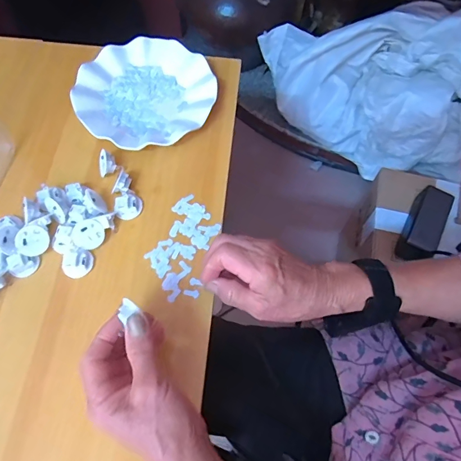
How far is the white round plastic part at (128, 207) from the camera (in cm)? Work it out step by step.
Opposite edges: (128, 190), (128, 220)
Actual size ≈ 3.5 cm
Size in pixels = 220 − 190 = 30 px
Focal length ≈ 400 px
Distance from the camera = focal length × actual size / size in pixels = 400 × 3.5 / 30 = 46.7 cm
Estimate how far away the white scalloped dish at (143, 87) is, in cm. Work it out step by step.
Opposite edges: (69, 94), (217, 93)
Actual size ≈ 19.9 cm
Size in pixels = √((217 − 69)² + (94 − 93)²) = 148 px
Distance from the camera = focal length × actual size / size in pixels = 400 × 19.9 / 148 = 53.8 cm
